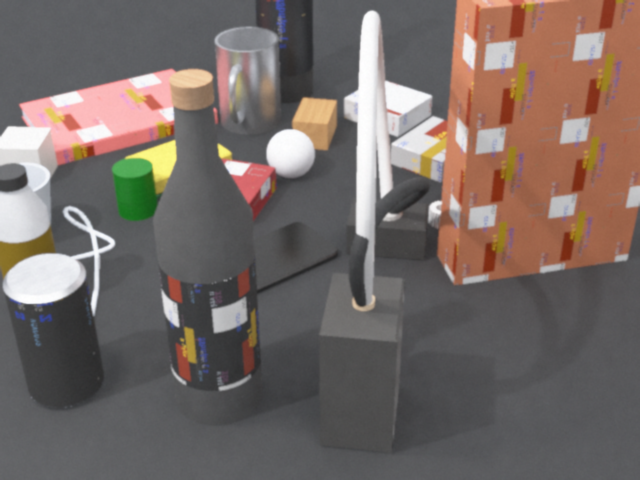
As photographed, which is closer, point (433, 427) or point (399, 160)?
point (433, 427)

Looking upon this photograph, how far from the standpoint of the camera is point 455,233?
937 mm

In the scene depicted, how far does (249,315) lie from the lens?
0.759 m

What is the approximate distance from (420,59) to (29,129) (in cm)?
59.0

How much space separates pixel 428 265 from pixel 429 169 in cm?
17.8

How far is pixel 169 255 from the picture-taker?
0.713m

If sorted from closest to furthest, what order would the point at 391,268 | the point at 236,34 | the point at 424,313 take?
1. the point at 424,313
2. the point at 391,268
3. the point at 236,34

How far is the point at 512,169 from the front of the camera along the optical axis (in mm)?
897

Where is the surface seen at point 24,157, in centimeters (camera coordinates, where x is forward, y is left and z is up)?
(110.2, 34.2, 9.6)

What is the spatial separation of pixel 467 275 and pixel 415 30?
2.191ft

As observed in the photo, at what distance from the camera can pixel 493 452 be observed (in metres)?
0.777

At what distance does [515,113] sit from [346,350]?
0.291 metres

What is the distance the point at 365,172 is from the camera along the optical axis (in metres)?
0.665

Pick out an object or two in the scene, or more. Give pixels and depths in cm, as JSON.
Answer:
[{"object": "can", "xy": [54, 329], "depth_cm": 76.9}]

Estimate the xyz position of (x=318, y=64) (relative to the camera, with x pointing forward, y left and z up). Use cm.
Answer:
(140.9, 0.2, 26.0)

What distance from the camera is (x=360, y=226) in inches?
26.58

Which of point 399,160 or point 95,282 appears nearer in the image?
point 95,282

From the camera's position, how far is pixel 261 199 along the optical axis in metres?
1.074
